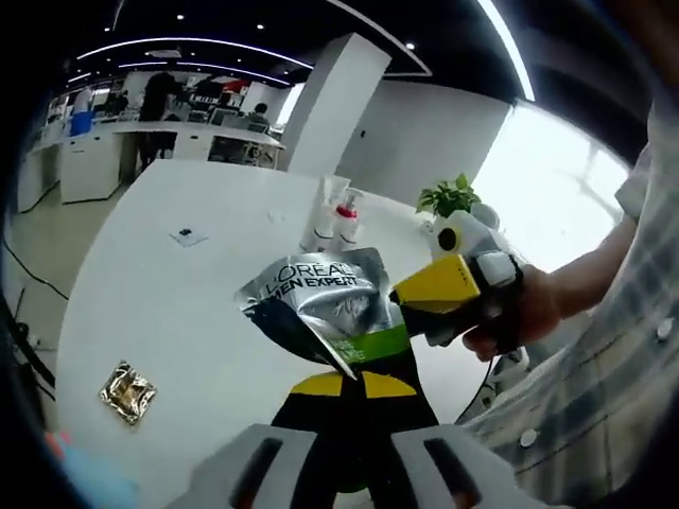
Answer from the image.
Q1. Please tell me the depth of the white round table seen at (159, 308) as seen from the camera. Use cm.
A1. Depth: 21.6 cm.

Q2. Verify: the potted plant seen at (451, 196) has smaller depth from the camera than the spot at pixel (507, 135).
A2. Yep.

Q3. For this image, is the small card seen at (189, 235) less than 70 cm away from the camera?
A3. Yep.

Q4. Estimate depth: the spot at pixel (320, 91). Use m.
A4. Around 1.978 m.

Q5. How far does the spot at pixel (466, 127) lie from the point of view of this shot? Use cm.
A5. 209.6 cm or so.

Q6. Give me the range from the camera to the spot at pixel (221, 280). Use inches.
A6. Close to 12.4 in.

